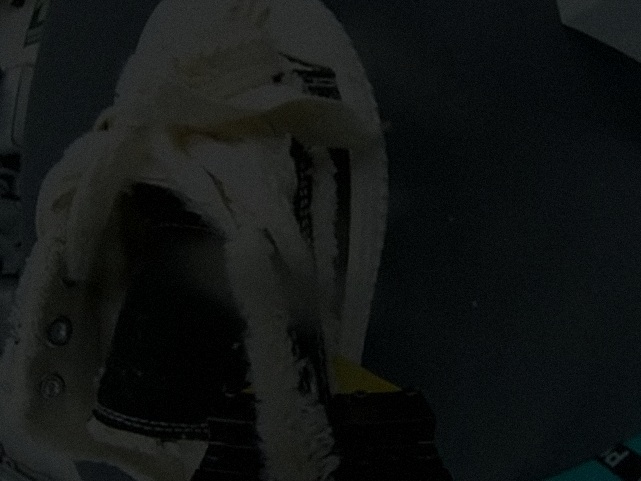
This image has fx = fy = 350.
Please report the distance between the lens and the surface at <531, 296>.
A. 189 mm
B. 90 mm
A.
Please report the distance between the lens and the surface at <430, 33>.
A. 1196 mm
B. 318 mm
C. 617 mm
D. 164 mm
D.
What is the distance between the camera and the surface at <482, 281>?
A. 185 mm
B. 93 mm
A.
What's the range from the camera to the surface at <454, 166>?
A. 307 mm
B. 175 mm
B.
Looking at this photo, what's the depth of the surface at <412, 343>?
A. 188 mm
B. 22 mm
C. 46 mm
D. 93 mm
A.
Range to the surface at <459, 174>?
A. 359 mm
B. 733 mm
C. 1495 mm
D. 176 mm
D.
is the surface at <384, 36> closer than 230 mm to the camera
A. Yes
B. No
A.
